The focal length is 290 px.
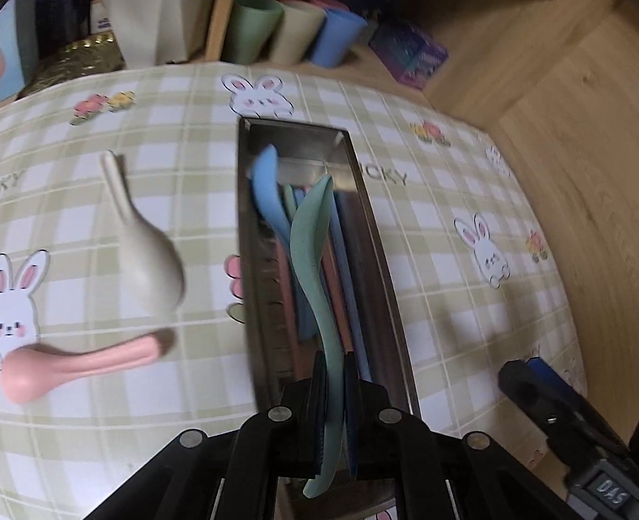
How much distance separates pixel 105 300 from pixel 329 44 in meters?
0.456

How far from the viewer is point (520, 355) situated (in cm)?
25.8

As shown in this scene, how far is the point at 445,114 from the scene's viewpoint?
18.21 inches

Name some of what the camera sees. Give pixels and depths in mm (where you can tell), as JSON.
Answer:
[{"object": "blue spoon", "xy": [268, 192], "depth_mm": 191}, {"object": "pink spoon", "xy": [78, 364]}, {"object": "white flower pot", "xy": [157, 15]}, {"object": "green spoon", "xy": [312, 253], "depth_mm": 106}, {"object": "long steel tray", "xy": [382, 264], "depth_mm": 188}, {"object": "beige spoon", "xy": [148, 259], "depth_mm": 173}]

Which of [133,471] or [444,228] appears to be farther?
[444,228]

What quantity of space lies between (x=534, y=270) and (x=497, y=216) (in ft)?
0.332

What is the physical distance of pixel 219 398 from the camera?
0.153 meters

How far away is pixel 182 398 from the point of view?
145 mm

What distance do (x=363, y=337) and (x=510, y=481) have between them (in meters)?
0.156

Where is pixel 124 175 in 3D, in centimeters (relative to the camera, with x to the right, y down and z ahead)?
(-16.2, -7.4, 19.2)

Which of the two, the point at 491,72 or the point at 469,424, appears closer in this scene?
the point at 469,424

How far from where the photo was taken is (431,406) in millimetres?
196

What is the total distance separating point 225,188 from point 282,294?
99 millimetres

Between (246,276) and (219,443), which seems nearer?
(219,443)

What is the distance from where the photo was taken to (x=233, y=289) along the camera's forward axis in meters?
0.187

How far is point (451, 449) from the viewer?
0.062 meters

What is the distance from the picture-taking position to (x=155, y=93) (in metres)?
0.241

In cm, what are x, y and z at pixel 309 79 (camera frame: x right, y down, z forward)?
(-1.6, -24.7, 33.7)
